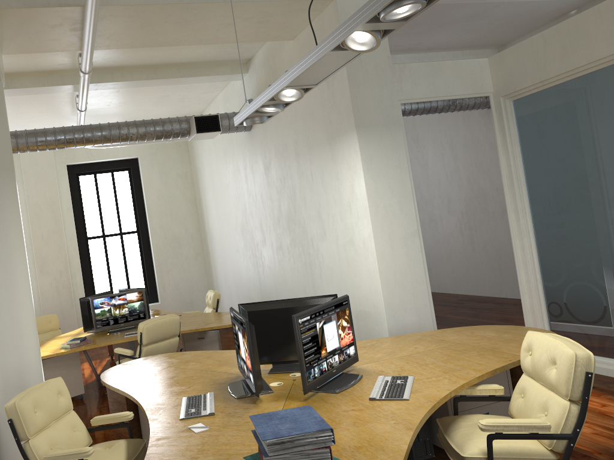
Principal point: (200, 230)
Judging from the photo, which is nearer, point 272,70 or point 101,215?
point 272,70

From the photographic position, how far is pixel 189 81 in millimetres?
8095

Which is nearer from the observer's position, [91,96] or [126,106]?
[91,96]

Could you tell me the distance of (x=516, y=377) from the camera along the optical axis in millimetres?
3930

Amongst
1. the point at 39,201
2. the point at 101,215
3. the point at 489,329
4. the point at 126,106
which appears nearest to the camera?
the point at 489,329

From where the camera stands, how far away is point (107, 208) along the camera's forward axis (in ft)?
64.0

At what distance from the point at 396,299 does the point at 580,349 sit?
8.84ft

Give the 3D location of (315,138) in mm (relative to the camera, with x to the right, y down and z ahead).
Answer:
(1365, -1099, 6349)

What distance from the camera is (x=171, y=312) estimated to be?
8.97m

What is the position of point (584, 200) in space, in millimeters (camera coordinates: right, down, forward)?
(3728, -288, 5168)

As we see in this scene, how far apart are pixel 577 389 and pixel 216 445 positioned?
189cm

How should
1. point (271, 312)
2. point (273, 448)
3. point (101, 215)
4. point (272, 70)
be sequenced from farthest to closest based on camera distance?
point (101, 215) > point (272, 70) > point (271, 312) > point (273, 448)

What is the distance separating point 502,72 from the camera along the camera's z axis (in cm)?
579

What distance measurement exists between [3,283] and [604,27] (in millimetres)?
5808

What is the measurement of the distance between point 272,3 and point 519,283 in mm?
4061

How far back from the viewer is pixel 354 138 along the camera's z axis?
5.53 m

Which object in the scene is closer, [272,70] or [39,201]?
[272,70]

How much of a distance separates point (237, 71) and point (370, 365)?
211 inches

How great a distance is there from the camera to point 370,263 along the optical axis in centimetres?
556

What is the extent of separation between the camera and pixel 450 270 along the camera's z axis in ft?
36.7

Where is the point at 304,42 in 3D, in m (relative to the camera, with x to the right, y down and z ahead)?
(1.23, -2.22, 6.27)

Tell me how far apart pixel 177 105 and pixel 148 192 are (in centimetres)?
259

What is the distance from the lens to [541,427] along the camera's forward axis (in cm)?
271
